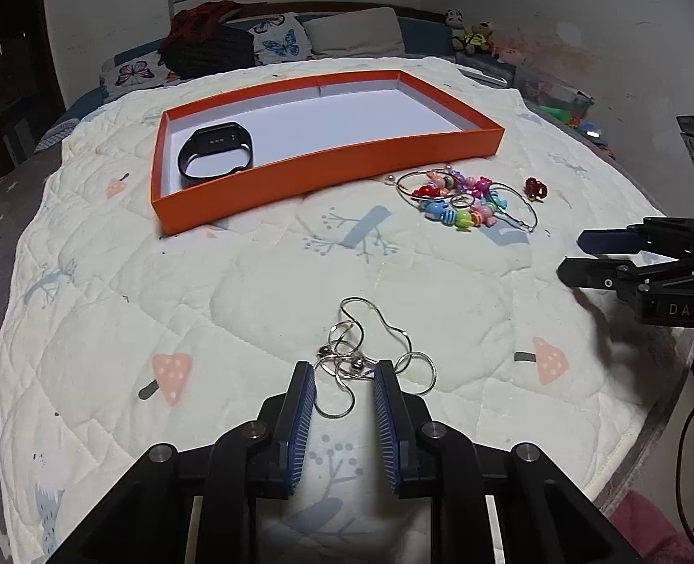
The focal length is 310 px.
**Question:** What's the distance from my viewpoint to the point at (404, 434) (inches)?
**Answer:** about 3.1 in

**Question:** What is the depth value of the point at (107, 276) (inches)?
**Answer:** about 7.1 in

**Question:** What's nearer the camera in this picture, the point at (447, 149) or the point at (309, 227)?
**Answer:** the point at (309, 227)

